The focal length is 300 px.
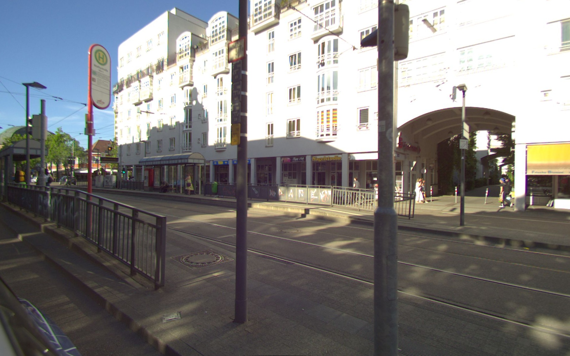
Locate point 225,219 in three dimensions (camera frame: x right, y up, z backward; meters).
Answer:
(-2.10, -1.58, -11.30)

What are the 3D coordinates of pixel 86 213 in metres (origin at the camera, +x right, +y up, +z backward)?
(-3.70, -0.68, -5.65)

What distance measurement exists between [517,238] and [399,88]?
25.3 feet

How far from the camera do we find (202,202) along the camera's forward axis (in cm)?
1747

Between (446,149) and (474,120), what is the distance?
642cm

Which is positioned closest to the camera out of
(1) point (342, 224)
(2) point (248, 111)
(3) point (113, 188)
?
(2) point (248, 111)

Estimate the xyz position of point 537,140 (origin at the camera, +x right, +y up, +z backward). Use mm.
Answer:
(12927, 1773, -14926)

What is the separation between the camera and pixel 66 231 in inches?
261

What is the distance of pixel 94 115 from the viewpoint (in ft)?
21.5

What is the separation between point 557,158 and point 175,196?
71.4ft

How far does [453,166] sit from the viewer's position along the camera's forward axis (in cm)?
2764

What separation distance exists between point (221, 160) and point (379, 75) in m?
30.3

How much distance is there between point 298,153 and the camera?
979 inches

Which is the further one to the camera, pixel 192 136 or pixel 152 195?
pixel 192 136

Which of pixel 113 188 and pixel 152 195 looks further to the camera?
pixel 113 188

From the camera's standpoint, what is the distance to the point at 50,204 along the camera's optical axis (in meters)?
7.65

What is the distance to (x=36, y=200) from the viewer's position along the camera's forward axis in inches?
347

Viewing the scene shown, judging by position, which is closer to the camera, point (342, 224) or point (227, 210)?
point (342, 224)

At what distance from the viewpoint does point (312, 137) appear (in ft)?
78.6

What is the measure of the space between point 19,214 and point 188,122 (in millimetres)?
26903

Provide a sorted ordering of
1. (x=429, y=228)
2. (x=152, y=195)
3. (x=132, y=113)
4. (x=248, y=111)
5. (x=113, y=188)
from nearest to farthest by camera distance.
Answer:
(x=248, y=111) < (x=429, y=228) < (x=152, y=195) < (x=113, y=188) < (x=132, y=113)

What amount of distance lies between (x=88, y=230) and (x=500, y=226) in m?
12.3

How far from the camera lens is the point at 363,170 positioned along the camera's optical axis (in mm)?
24159
